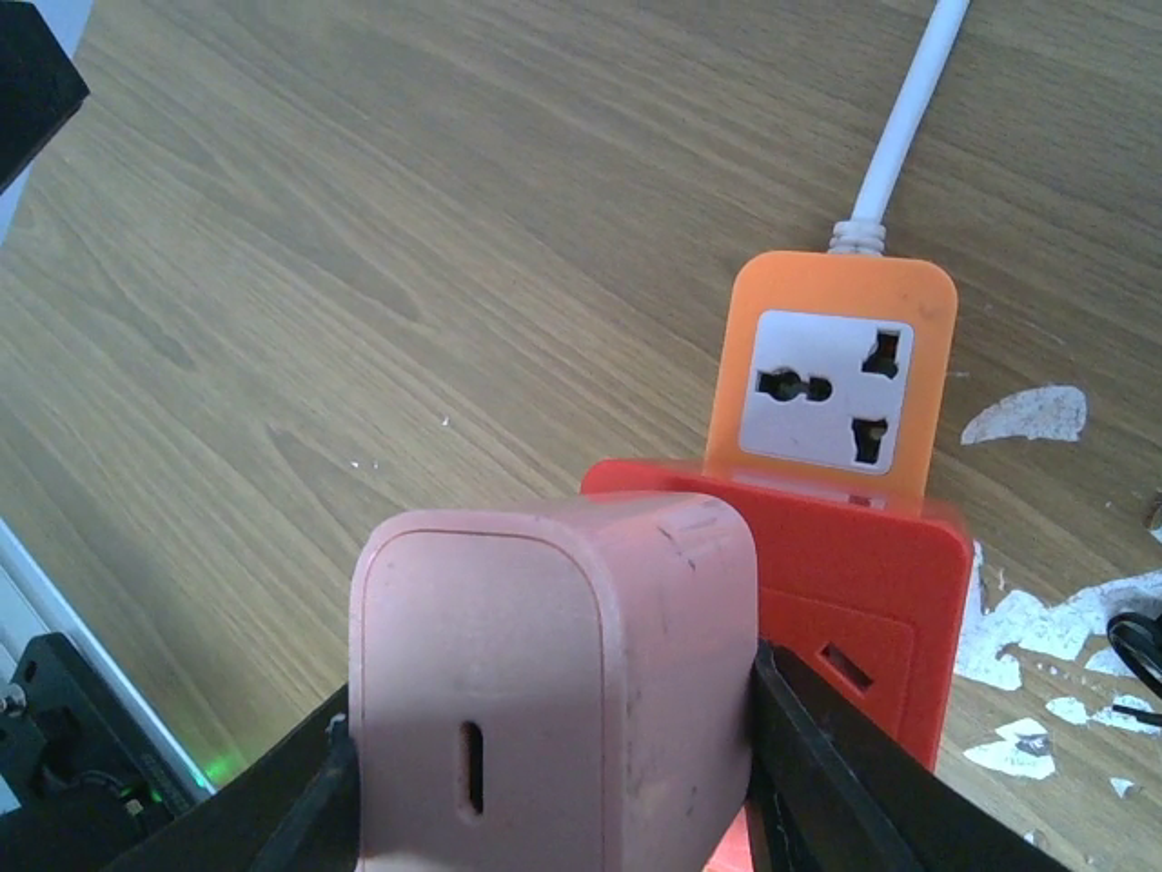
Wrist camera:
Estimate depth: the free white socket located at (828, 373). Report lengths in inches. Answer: About 6.3 in.
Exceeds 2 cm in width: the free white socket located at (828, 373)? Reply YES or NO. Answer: YES.
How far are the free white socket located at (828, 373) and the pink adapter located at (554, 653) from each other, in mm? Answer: About 117 mm.
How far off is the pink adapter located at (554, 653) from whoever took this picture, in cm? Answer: About 6.4 cm.
